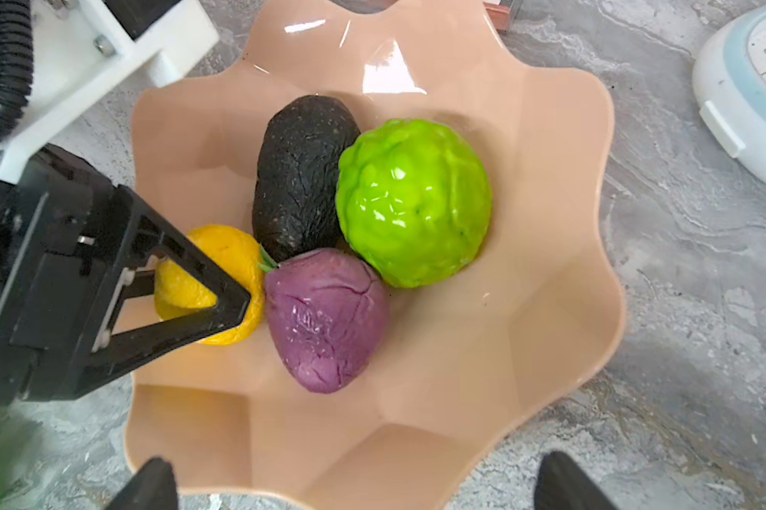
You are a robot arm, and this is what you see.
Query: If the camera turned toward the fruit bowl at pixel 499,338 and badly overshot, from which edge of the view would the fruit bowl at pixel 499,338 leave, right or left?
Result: left
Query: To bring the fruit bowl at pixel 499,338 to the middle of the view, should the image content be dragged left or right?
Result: left
